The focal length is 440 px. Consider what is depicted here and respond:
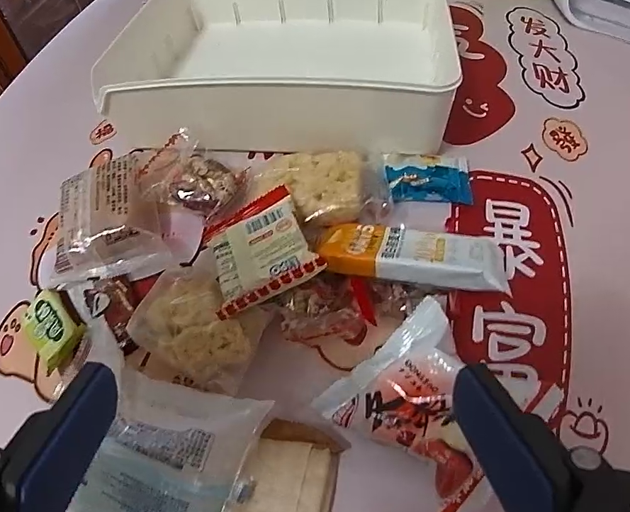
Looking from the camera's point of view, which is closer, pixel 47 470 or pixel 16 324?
pixel 47 470

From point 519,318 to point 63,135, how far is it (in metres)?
0.488

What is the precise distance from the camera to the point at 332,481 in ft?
0.759

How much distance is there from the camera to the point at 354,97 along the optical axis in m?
0.292

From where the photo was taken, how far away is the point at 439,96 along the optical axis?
279 mm

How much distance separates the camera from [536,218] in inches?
12.37

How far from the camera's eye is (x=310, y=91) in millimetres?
295

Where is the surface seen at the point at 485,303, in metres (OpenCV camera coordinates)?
(0.119, 0.033, 0.284)

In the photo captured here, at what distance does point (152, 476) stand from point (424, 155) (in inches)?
11.78

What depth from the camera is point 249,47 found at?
46.0 cm

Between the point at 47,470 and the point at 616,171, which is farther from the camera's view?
the point at 616,171

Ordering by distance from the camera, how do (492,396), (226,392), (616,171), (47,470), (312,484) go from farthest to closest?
(616,171)
(226,392)
(312,484)
(492,396)
(47,470)

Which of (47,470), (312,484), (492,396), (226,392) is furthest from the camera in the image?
(226,392)

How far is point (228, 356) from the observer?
9.88 inches

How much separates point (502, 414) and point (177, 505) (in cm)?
19.5

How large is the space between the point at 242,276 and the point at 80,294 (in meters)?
0.145

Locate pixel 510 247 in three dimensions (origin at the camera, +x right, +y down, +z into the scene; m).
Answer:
(0.148, -0.005, 0.303)

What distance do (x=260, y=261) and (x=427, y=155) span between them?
166 mm

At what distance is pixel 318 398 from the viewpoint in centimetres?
24.4

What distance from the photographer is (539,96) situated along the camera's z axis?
15.20 inches

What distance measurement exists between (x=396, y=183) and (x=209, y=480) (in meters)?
0.236

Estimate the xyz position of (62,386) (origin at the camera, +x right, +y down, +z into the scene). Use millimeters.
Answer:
(-186, 99, 272)

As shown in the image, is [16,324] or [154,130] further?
[154,130]
